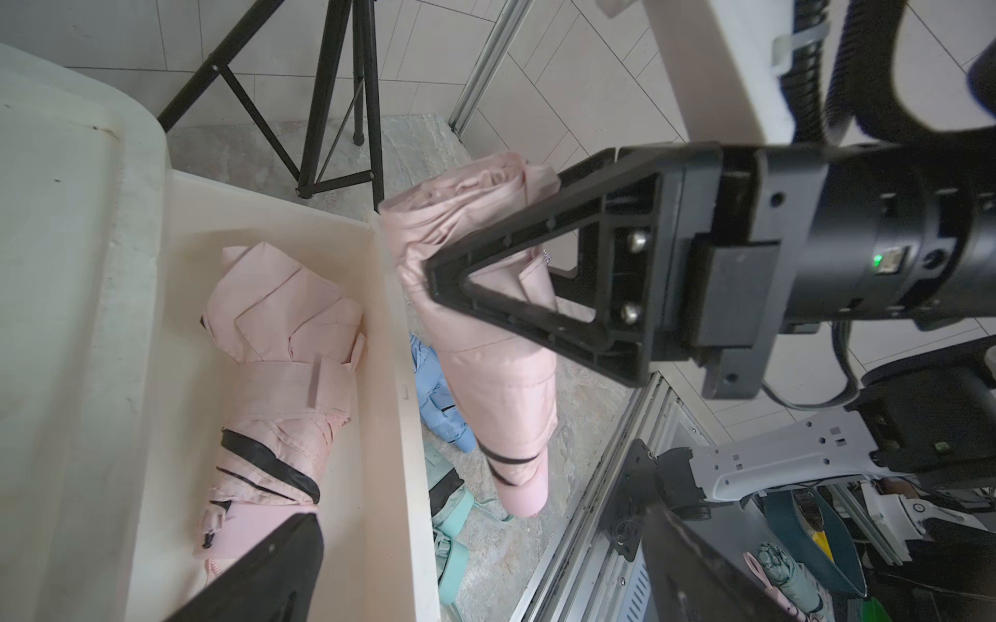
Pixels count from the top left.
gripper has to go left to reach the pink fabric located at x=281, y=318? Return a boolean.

true

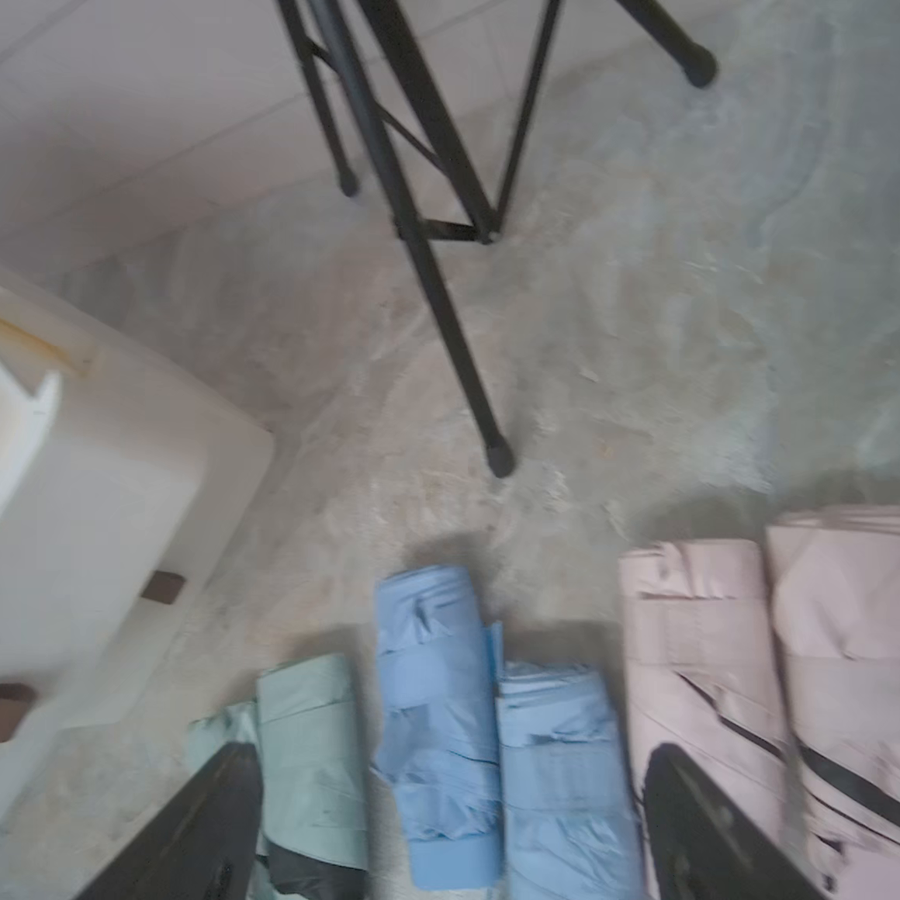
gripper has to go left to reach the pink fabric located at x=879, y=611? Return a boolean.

false

